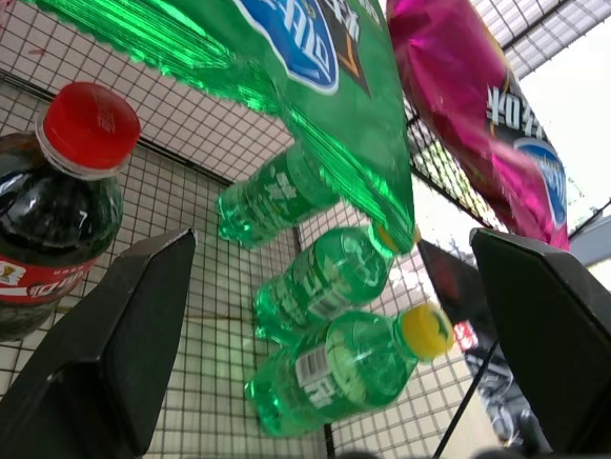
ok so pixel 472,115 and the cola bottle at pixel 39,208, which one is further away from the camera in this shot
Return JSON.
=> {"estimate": "pixel 472,115"}
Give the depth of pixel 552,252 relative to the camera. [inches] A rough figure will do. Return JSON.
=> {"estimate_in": 3}
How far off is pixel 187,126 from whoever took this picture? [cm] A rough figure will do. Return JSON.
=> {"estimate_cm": 42}
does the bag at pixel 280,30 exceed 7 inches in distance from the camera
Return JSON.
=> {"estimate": false}
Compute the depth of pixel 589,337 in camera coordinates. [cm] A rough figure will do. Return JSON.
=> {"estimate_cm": 7}
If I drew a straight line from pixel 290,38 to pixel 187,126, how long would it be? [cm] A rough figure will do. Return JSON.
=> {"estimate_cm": 33}
